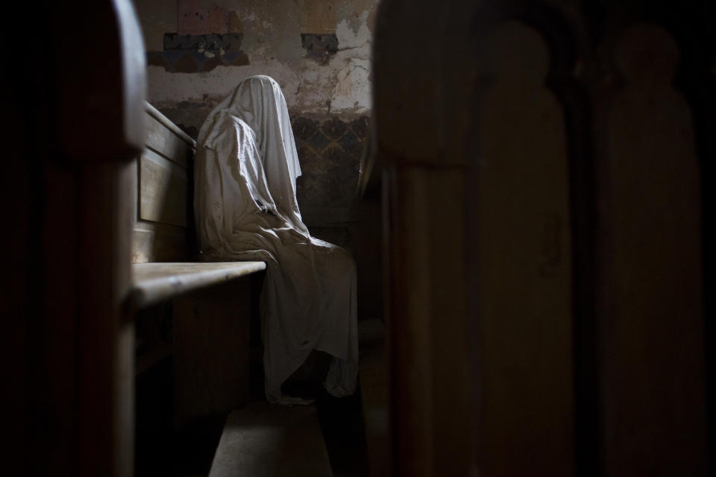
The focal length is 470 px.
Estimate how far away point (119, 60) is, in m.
0.758
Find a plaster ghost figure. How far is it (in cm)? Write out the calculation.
Pixel: (274, 237)
Endpoints: (227, 98), (337, 396)
Span in pixels = √((337 - 227)² + (396 - 98)²) = 318 px
Real span ≈ 122.0 cm
Depth = focal length · real span / span in pixels = 470 · 122.0 / 318 = 180.3 cm
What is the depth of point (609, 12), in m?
0.826
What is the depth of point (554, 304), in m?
0.827
